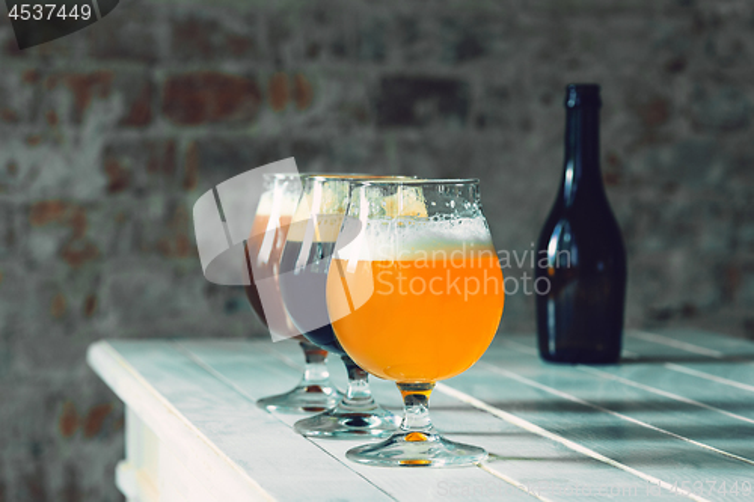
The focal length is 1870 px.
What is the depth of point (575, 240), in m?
1.329
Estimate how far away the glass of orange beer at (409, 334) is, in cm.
97.0
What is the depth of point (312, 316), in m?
1.058
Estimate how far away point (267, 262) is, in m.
1.118
